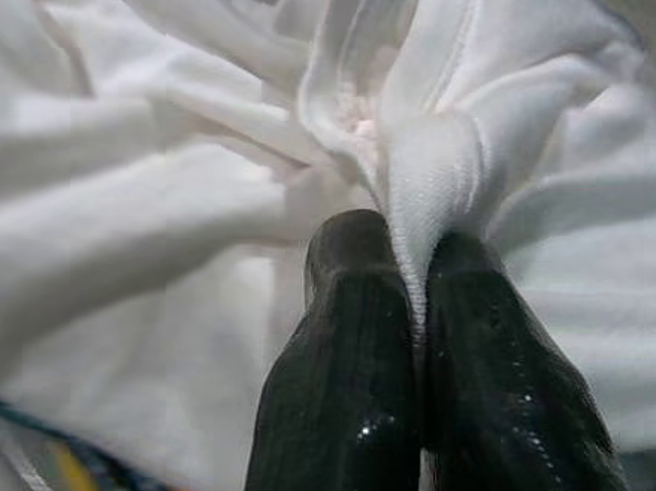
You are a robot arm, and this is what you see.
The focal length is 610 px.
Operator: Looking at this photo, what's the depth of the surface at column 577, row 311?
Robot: Approximately 11.2cm
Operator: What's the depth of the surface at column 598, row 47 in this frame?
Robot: Approximately 14.3cm
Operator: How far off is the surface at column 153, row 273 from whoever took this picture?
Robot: Approximately 11.8cm
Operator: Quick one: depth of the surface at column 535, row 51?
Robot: Approximately 13.0cm
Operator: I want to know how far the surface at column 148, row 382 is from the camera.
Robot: Approximately 11.6cm
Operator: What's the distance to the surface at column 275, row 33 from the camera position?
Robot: Approximately 13.4cm
